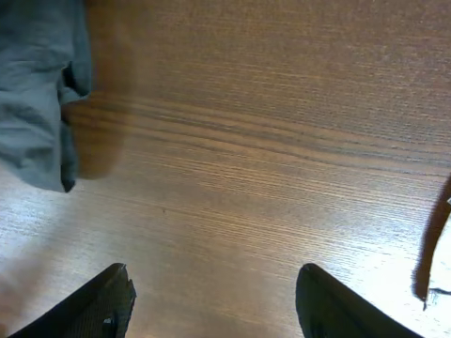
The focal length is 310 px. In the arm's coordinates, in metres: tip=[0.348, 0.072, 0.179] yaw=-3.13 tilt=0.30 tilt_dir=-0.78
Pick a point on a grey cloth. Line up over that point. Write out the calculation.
Grey cloth: pixel (5, 47)
Spot straight below the gripper: (258, 163)
Gap right in the picture ≈ -0.213 m
Gap up in the picture ≈ 0.098 m
Picture right, in the arm's axes = (cos(yaw), sin(yaw)) = (cos(-3.13), sin(-3.13)) = (-1.000, -0.012)
Picture up, in the arm's axes = (-sin(yaw), cos(yaw)) = (0.012, -1.000)
Move = gap right × picture right + gap up × picture up = -0.213 × (-1.000, -0.012) + 0.098 × (0.012, -1.000) = (0.214, -0.095) m
New position = tip + move = (0.348, 0.072) + (0.214, -0.095) = (0.562, -0.023) m
Length of the move = √(0.214² + (-0.095)²) = 0.234 m
Lined up already (within 0.02 m)? 0.234 ≥ 0.02, so no
